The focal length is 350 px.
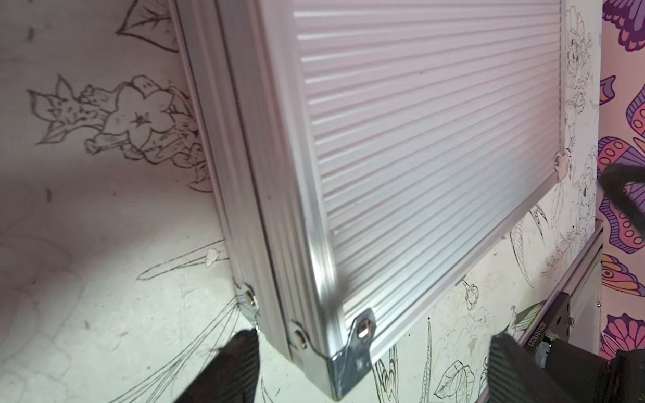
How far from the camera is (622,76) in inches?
17.66

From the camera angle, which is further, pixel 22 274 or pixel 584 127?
pixel 584 127

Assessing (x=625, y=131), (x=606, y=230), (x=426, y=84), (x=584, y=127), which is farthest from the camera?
(x=606, y=230)

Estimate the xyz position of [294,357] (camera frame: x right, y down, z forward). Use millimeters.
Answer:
(-8, 47, 123)

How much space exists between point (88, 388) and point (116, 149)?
0.235ft

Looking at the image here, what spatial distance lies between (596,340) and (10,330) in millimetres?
757

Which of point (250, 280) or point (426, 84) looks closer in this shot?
point (426, 84)

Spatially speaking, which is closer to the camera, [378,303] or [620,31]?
[378,303]

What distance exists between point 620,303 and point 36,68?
30.25 inches

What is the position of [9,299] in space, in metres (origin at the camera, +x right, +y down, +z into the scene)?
(-0.085, 0.024, 0.115)

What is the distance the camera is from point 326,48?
8.4cm

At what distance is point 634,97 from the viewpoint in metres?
0.446

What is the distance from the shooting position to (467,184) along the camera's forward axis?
0.133 m

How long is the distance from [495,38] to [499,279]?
24.0 centimetres

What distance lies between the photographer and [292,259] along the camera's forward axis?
0.101m

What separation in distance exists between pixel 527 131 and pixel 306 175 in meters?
0.134

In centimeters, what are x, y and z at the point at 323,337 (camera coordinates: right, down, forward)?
(0.1, 3.5, 10.4)

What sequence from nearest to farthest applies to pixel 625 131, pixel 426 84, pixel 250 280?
1. pixel 426 84
2. pixel 250 280
3. pixel 625 131

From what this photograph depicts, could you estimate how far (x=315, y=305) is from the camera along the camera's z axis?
0.100 meters

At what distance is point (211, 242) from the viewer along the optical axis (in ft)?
0.476

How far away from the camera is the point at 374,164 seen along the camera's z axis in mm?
101

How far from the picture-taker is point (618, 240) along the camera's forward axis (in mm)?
524

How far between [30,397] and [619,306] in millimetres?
747
